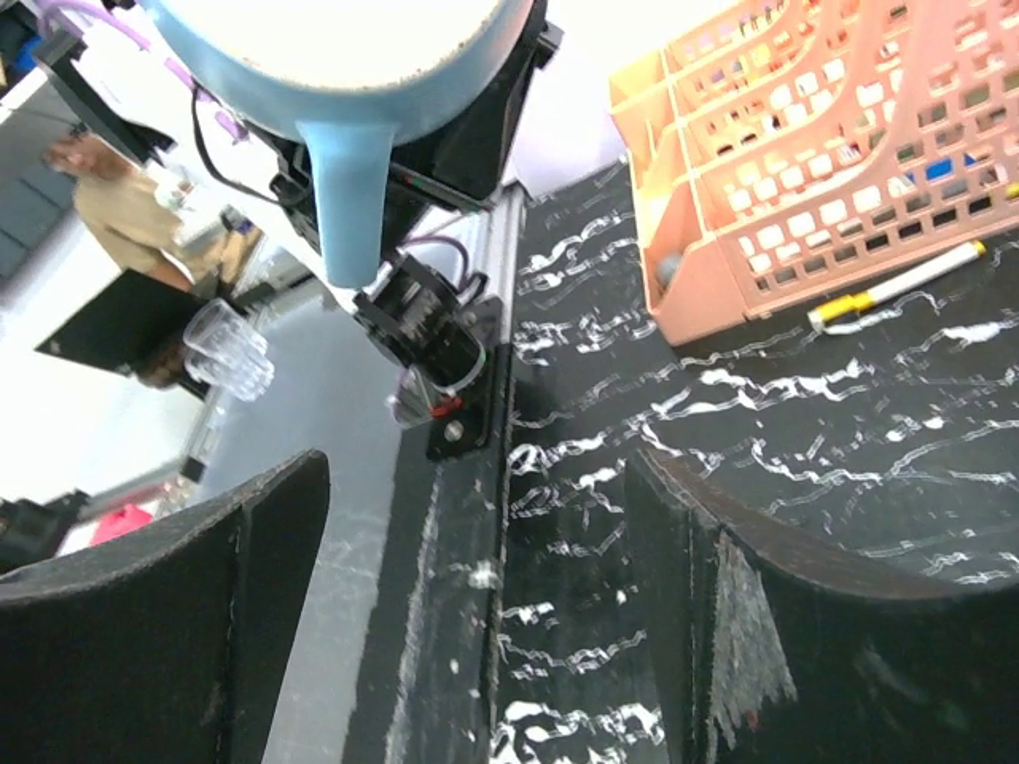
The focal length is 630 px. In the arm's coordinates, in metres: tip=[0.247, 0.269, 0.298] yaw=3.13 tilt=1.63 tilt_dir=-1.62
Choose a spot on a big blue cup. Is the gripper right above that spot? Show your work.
Big blue cup: pixel (347, 128)
Spot straight below the gripper: (770, 734)
Error right in the image: about 0.024 m (measured parallel to the ground, though from here the point appears left of the landing spot)
Error up in the image: about 0.008 m
Image right, in the arm's axes = (cos(yaw), sin(yaw)) = (cos(3.13), sin(3.13)) = (-1.000, 0.012)
Image up, in the arm's axes = (-sin(yaw), cos(yaw)) = (-0.012, -1.000)
Move = error right * image right + error up * image up = 0.024 * (-1.000, 0.012) + 0.008 * (-0.012, -1.000) = (-0.024, -0.008) m
New position = tip + move = (0.247, 0.269) + (-0.024, -0.008) = (0.223, 0.261) m
Length of the move = sqrt((-0.024)^2 + (-0.008)^2) = 0.025 m
Lined up (within 0.02 m)? 0.025 >= 0.02, so no
